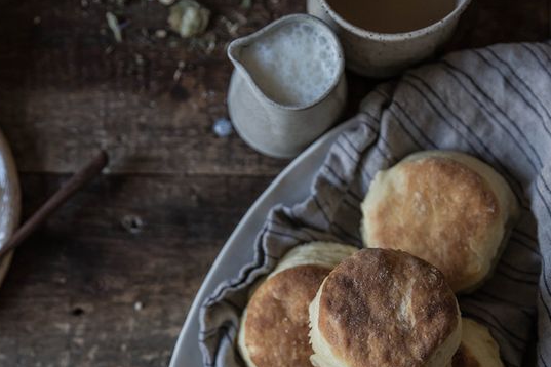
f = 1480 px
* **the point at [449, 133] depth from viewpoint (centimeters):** 67
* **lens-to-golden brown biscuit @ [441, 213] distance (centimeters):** 65
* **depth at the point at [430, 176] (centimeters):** 65
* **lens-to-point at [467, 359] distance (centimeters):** 64
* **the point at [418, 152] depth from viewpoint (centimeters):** 67
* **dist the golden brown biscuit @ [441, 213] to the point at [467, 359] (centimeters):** 6
